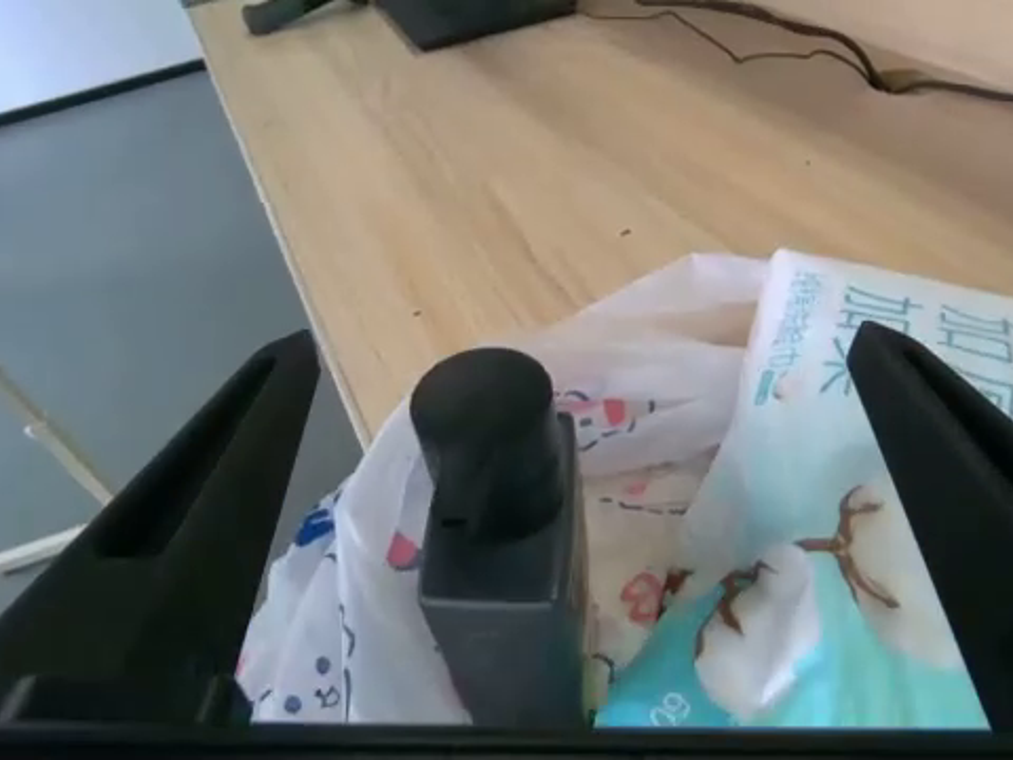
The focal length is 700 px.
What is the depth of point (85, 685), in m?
0.061
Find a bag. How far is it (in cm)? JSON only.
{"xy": [340, 613], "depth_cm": 19.4}
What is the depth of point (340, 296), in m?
0.405
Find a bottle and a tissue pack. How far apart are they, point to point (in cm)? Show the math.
Bottle: at (492, 528), depth ≈ 13.8 cm
Tissue pack: at (786, 507), depth ≈ 17.9 cm
Gap in the image plane ≈ 7.3 cm
Depth gap = 17.9 − 13.8 = 4.1 cm
Distance = √(gap in the image plane² + depth gap²) = √(7.3² + 4.1²) = 8.4 cm
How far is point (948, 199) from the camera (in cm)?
42.7
